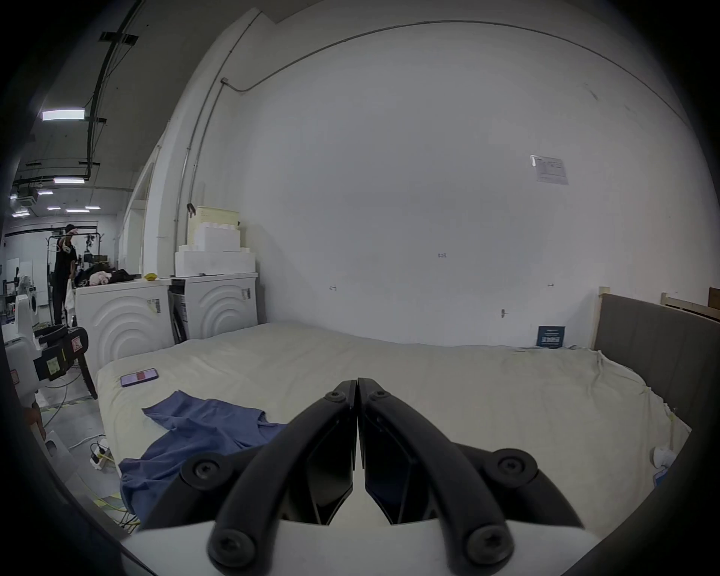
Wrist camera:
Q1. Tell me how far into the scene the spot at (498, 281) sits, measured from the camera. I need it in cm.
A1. around 94.1cm

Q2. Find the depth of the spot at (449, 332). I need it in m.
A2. around 1.054m

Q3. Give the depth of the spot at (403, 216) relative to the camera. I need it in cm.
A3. around 111.1cm

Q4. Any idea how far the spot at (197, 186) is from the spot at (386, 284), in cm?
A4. around 204.9cm

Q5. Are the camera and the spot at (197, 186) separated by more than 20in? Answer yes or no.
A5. yes

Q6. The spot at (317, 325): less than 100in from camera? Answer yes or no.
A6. yes

